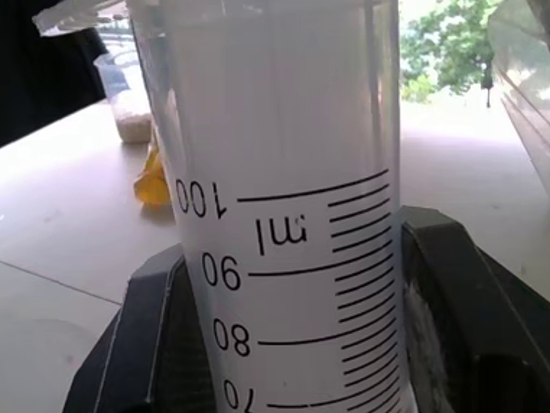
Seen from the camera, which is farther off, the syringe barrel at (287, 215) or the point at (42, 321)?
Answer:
The point at (42, 321).
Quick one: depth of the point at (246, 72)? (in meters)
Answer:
0.071 meters.
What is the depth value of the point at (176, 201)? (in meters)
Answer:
0.082 meters.
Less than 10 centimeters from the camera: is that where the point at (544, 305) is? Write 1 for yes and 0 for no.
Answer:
1
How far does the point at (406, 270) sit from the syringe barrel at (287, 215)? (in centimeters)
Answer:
2.3 centimeters.
